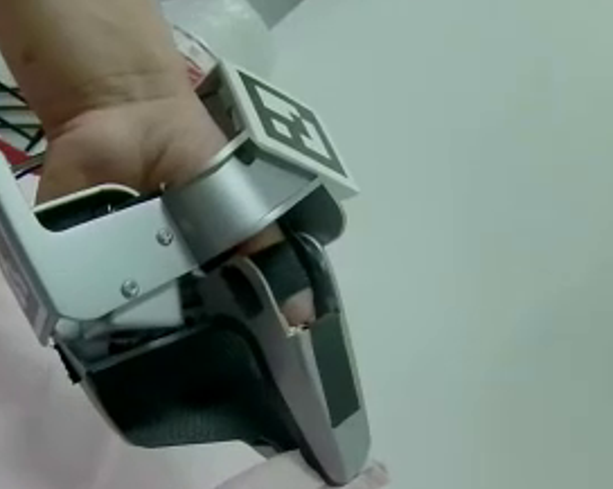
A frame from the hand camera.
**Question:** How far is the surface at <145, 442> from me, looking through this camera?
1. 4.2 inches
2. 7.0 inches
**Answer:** 1.

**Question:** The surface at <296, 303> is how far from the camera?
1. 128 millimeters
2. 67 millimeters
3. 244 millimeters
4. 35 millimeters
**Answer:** 1.

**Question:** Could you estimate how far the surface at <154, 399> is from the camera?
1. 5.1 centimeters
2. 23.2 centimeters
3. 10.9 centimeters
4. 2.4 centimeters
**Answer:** 3.

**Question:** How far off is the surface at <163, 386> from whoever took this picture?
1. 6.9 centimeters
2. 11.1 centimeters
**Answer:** 2.

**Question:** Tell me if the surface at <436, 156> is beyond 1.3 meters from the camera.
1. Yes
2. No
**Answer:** 2.

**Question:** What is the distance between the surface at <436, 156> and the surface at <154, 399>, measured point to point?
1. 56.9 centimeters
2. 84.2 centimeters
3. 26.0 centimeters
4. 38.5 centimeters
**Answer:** 1.

